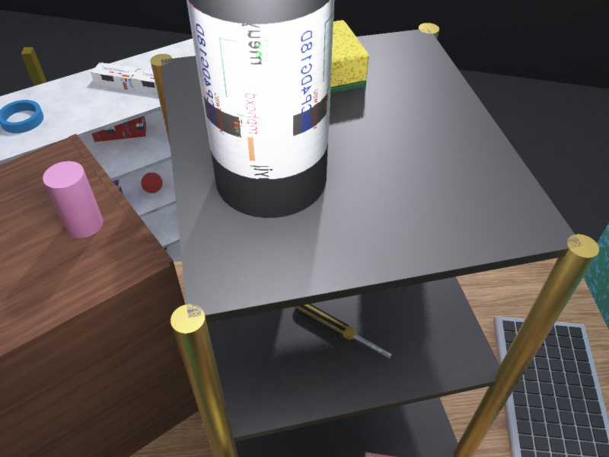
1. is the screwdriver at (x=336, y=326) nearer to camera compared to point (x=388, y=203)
No
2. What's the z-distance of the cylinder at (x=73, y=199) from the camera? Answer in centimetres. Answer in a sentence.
That's 52.6 cm.
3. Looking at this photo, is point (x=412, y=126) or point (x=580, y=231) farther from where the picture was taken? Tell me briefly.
Probably point (x=580, y=231).
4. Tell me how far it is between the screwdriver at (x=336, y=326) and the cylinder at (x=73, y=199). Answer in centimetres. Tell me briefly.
About 28.4 cm apart.
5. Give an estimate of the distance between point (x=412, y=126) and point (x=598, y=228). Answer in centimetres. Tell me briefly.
Around 202.3 cm.
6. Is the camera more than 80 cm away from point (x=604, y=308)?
Yes
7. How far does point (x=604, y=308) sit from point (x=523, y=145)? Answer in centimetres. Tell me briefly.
Roughly 171.0 cm.
